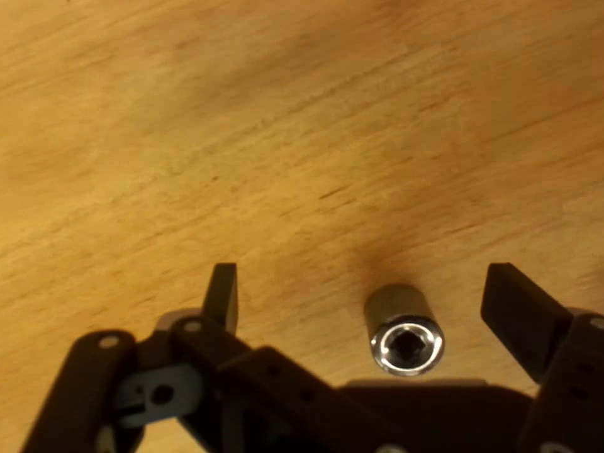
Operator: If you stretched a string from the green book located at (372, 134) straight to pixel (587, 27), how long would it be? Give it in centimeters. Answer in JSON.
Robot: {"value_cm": null}
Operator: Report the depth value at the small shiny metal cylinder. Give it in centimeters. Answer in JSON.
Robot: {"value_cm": 17.5}
